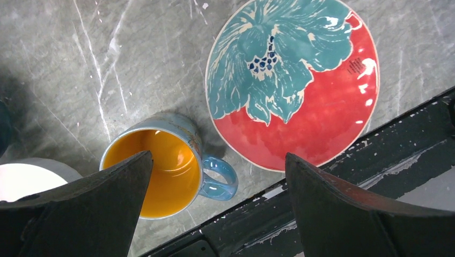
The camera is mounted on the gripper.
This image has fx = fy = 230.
How far away along the pointing direction is the blue mug near (174, 172) from the gripper fingertips? (Unit: cm)
=> 6.2 centimeters
Can you confirm the blue mug near (174, 172) lies to the right of the end effector?
=> no
